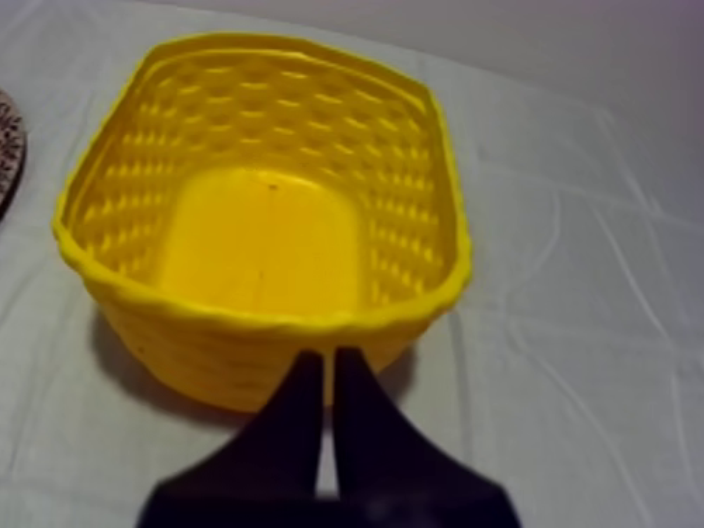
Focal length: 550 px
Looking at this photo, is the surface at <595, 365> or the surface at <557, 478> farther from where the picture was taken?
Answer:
the surface at <595, 365>
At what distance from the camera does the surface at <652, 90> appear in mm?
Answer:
approximately 632 mm
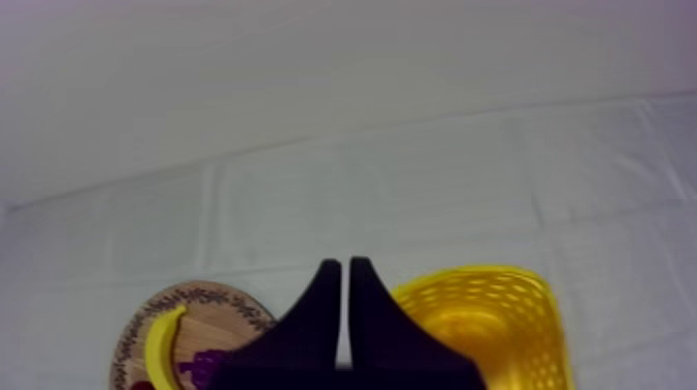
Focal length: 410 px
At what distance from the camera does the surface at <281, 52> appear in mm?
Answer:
approximately 500 mm
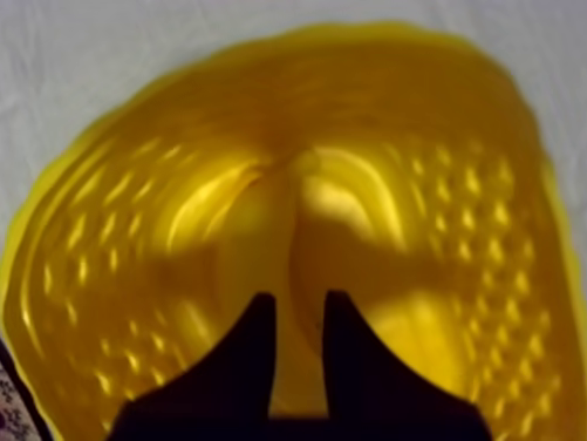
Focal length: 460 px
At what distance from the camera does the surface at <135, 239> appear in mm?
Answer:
approximately 206 mm
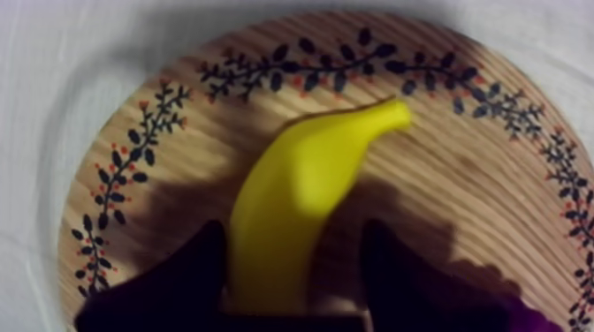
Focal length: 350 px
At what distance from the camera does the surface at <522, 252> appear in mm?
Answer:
approximately 141 mm
